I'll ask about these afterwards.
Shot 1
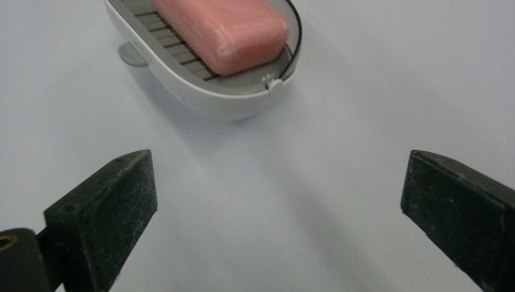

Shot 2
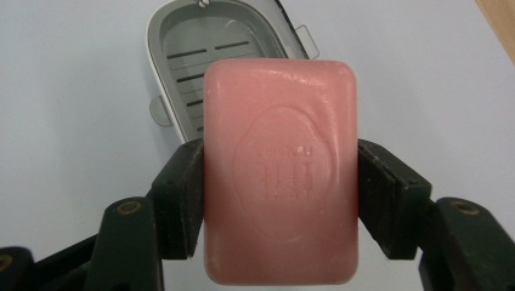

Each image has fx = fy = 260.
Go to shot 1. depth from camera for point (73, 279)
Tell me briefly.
Close to 6.0cm.
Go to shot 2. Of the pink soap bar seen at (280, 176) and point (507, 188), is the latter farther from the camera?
Yes
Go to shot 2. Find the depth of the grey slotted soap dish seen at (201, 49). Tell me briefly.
About 16.7cm.
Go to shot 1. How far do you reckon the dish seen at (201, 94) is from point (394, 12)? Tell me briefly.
About 17.3cm.
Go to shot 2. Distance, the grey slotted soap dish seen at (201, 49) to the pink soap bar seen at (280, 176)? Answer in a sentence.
It's about 12.3cm.
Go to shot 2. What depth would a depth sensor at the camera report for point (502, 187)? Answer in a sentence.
I'd say 20.9cm.
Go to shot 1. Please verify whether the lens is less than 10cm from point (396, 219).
No
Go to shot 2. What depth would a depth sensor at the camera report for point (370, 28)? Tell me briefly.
Depth: 22.7cm.
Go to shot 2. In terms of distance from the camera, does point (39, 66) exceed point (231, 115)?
Yes
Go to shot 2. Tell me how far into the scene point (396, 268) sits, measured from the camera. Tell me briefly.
18.8cm or so.
